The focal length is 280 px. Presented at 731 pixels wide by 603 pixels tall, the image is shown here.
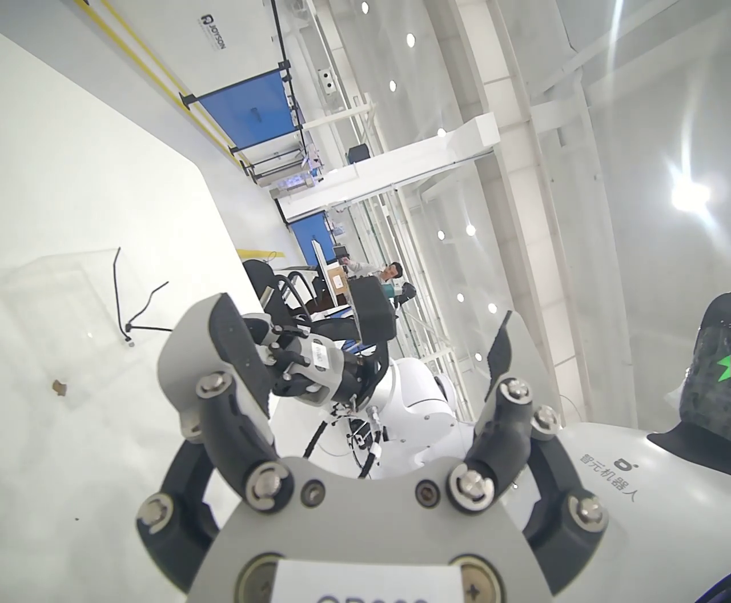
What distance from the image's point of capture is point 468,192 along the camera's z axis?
5.070 metres

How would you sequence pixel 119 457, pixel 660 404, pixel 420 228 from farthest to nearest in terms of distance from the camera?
pixel 420 228, pixel 660 404, pixel 119 457

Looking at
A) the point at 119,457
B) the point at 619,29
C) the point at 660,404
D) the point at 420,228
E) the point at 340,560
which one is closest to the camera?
the point at 340,560

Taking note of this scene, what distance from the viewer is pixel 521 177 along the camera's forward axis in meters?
4.034

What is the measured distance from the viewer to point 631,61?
2.368 meters

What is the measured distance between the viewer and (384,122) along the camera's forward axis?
5268 millimetres

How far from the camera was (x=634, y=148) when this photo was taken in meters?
2.744

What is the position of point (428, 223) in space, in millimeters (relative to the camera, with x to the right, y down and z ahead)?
(1279, -1771, 6180)

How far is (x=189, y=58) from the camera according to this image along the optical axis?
217.3 cm

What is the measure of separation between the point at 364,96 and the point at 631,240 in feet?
16.265

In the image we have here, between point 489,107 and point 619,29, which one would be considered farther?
point 489,107

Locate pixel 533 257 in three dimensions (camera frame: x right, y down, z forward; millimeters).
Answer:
(2489, -680, 4187)

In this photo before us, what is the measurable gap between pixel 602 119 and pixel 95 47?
465.9 centimetres

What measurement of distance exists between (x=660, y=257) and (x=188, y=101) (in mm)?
5367

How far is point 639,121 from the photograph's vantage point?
2.574 m

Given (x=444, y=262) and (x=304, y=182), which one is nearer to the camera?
(x=304, y=182)

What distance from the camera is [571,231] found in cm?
384.5

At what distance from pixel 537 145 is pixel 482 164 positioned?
913 mm

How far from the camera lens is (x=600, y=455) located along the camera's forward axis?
331 mm

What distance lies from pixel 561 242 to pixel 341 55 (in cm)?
498.9

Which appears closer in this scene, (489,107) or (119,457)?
(119,457)

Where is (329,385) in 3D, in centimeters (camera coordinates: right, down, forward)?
(-4.1, 8.2, 26.6)

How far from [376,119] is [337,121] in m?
0.768
